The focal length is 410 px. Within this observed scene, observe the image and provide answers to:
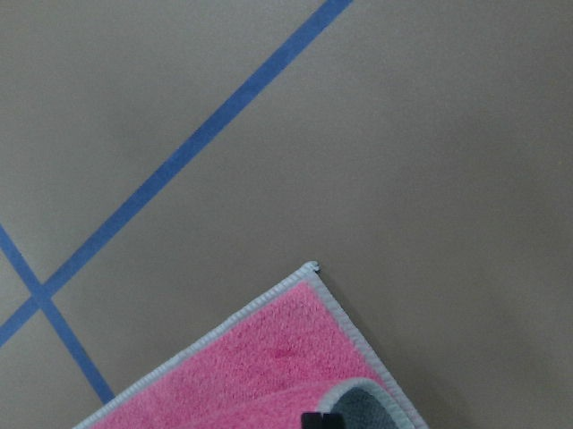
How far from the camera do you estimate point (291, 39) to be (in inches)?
8.42

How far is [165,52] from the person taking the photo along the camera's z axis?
0.233 metres

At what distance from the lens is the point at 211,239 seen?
229 mm

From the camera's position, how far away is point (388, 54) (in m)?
0.201

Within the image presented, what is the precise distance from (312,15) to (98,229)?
17.2 cm

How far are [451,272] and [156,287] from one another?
16.0cm

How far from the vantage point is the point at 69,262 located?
0.254 m

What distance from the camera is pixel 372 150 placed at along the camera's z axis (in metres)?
0.205

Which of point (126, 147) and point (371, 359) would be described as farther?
point (126, 147)

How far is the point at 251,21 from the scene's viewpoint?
0.720 ft

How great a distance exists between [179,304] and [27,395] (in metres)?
0.129

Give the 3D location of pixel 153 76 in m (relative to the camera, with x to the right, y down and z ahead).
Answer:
(-0.076, -0.078, 0.236)

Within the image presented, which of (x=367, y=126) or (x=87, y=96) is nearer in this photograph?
(x=367, y=126)

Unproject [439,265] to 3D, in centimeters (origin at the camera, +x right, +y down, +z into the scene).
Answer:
(7.3, 2.5, 19.8)

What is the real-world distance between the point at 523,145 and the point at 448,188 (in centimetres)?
3.7

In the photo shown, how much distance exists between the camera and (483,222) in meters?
0.192

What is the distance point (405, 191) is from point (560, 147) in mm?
69

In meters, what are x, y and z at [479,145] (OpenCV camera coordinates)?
(0.090, -0.032, 0.192)

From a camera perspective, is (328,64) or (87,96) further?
(87,96)

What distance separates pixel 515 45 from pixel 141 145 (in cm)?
19.9

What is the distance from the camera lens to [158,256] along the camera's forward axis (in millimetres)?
237
